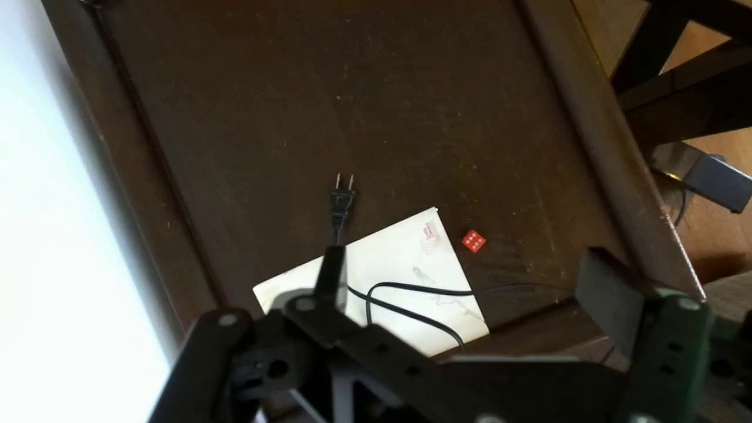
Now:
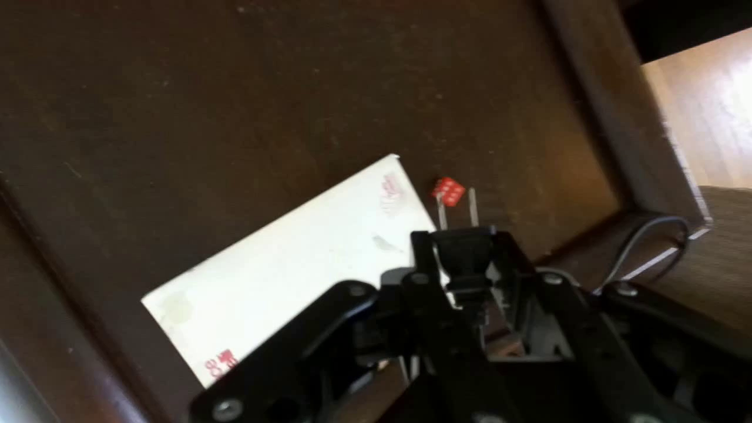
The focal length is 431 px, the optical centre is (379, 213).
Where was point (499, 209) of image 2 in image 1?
[515, 259]
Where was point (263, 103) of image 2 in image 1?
[346, 163]
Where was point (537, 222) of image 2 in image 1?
[547, 273]
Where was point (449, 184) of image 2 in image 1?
[473, 235]
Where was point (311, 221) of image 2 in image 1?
[369, 249]
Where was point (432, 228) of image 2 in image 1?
[459, 266]
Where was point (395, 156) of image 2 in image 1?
[435, 209]
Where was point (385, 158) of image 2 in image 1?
[428, 209]
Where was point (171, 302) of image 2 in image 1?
[270, 292]
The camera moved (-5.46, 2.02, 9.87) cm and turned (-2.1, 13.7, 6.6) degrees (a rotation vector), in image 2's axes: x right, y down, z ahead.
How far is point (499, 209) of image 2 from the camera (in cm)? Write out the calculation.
In image 1: (515, 259)
Lens distortion: small
With the camera's turn undone = (515, 259) rotated by (2.1, -13.7, -6.6) degrees = (411, 232)
Parallax in x = 411 - 499 = -88 px
Pixels from centre = 411 - 379 = 32 px
Depth = (focal length × move right - pixels from centre × move ahead) / parallax = (431 × (-5.46) - 32 × 9.87) / (-88) = (-2353.26 - 315.84) / (-88) = -2669.1 / (-88) = 30.3 cm
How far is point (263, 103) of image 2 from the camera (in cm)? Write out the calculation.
In image 1: (346, 163)
Lens distortion: small
With the camera's turn undone = (346, 163) rotated by (2.1, -13.7, -6.6) degrees = (231, 154)
Parallax in y = 154 - 103 = 51 px
Pixels from centre = 154 - 213 = -59 px
Depth = (focal length × move down - pixels from centre × move ahead) / parallax = (431 × 2.02 - (-59) × 9.87) / 51 = (870.62 - (-582.33)) / 51 = 1452.95 / 51 = 28.5 cm
